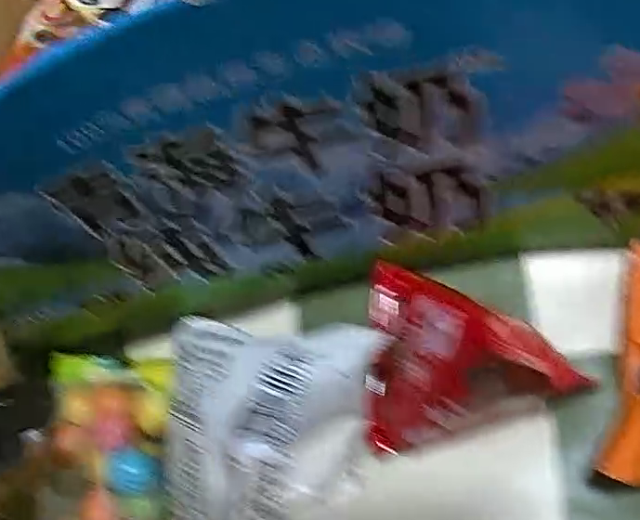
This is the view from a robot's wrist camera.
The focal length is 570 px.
How far into the scene is pixel (422, 254), counting from the camera? No need to be exact. Reply in plain English.
Around 200 mm.
I'm wondering how far pixel (27, 266) is from pixel (446, 364). No need to be exact. Reply in plain English.
It comes to 149 mm.
Camera-to-pixel (446, 364) range? No need to be exact. Reply in plain English.
172 mm, roughly.
